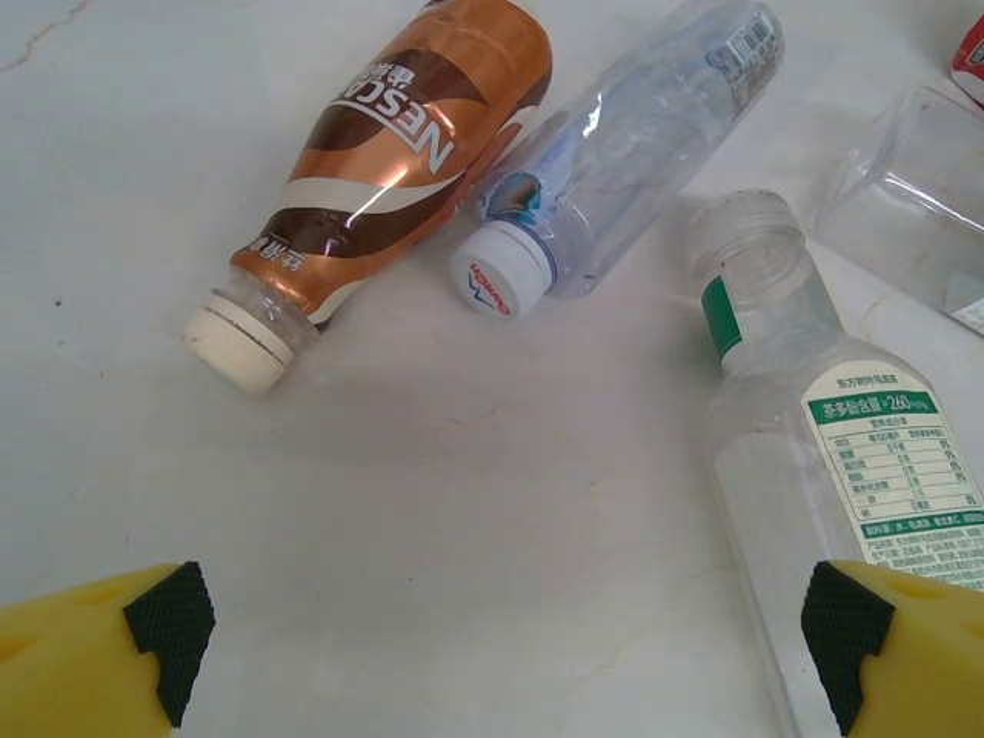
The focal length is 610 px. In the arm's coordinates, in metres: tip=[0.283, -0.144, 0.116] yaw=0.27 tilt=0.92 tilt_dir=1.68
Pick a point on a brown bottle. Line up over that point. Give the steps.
Brown bottle: pixel (408, 154)
Spot straight below the gripper: (436, 626)
Error right in the image: about -0.018 m
Error up in the image: about 0.134 m
Image right, in the arm's axes = (cos(yaw), sin(yaw)) = (cos(0.27), sin(0.27)) = (0.964, 0.267)
Image up, in the arm's axes = (-sin(yaw), cos(yaw)) = (-0.267, 0.964)
Move = error right * image right + error up * image up = -0.018 * (0.964, 0.267) + 0.134 * (-0.267, 0.964) = (-0.053, 0.124) m
Goal = tip + move = (0.283, -0.144) + (-0.053, 0.124) = (0.230, -0.020) m
Distance to move = sqrt((-0.053)^2 + 0.124^2) = 0.135 m
Lined up before the move (within 0.02 m)? 0.135 >= 0.02, so no
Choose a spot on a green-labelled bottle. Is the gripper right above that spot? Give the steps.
Green-labelled bottle: pixel (861, 462)
Spot straight below the gripper: (436, 626)
Error right in the image: about 0.106 m
Error up in the image: about 0.037 m
Image right, in the arm's axes = (cos(yaw), sin(yaw)) = (cos(0.27), sin(0.27)) = (0.964, 0.267)
Image up, in the arm's axes = (-sin(yaw), cos(yaw)) = (-0.267, 0.964)
Move = error right * image right + error up * image up = 0.106 * (0.964, 0.267) + 0.037 * (-0.267, 0.964) = (0.092, 0.064) m
Goal = tip + move = (0.283, -0.144) + (0.092, 0.064) = (0.375, -0.080) m
Distance to move = sqrt(0.092^2 + 0.064^2) = 0.112 m
Lined up (within 0.02 m)? 0.112 >= 0.02, so no
